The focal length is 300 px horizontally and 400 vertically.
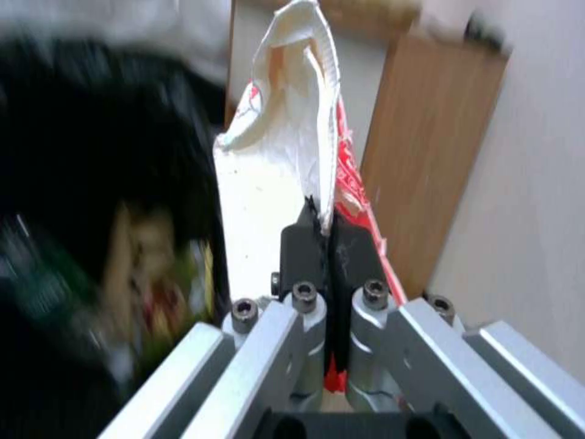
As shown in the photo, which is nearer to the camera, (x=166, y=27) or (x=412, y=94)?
(x=412, y=94)

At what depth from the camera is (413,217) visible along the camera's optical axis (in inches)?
19.34

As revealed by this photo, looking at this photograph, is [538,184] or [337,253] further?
[538,184]

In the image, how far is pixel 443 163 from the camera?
1.589 ft

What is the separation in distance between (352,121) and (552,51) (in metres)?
0.343

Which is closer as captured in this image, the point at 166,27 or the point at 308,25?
the point at 308,25

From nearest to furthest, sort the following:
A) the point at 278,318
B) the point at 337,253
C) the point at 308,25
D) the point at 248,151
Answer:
the point at 278,318 < the point at 337,253 < the point at 308,25 < the point at 248,151

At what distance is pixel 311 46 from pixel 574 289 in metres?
0.566

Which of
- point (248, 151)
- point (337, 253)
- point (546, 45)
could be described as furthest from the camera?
point (546, 45)

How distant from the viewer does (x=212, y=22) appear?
61.5cm

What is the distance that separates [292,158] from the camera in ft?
0.565

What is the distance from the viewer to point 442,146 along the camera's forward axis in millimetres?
462

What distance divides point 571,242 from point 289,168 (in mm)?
529

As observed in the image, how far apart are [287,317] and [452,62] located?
41.9cm

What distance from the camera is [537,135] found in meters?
0.477

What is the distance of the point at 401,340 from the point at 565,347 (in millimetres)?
605

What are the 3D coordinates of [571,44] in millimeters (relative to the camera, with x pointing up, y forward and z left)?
(191, 431, -405)

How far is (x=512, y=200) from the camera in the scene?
1.703ft

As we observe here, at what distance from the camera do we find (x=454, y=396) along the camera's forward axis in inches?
2.48

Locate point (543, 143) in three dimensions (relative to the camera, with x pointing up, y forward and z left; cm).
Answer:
(9.2, 47.2, -40.1)

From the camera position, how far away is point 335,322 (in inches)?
4.09

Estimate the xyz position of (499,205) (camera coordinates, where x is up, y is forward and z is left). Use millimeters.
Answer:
(19, 536, -376)

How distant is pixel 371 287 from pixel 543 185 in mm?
546
